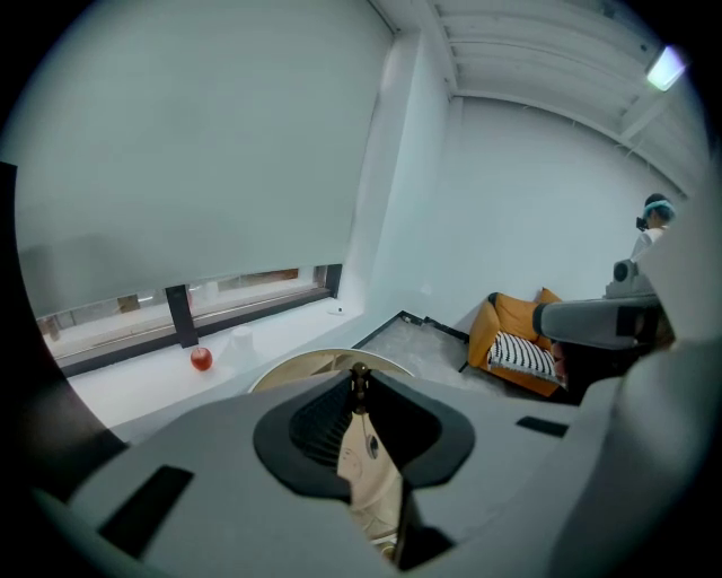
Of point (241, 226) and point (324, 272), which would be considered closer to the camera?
point (241, 226)

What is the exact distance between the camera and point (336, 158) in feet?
2.37

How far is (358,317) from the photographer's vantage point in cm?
107.5

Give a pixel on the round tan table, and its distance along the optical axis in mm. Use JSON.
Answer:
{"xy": [295, 367], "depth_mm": 567}

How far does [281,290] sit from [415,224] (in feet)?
3.73

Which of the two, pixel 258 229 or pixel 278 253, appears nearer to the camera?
pixel 258 229

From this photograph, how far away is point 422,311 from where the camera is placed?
1.91m

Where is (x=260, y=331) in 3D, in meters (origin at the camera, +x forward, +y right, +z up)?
(0.723, -0.472, -0.205)

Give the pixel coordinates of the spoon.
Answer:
[361,378]

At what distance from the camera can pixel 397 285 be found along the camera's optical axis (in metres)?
1.46

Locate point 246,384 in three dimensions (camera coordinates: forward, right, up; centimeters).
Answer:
(50.9, -41.8, -35.5)

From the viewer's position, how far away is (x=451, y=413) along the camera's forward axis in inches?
1.95

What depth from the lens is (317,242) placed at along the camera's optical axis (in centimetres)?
84.1

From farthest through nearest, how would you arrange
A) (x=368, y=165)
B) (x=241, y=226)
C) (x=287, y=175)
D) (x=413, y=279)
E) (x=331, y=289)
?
(x=413, y=279), (x=331, y=289), (x=368, y=165), (x=287, y=175), (x=241, y=226)

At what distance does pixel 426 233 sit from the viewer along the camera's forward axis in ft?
5.43

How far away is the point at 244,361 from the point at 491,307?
1.81 metres

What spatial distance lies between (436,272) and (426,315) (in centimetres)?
51.1

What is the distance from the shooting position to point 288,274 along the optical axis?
1.33 m

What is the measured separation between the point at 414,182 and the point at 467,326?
154.8 cm
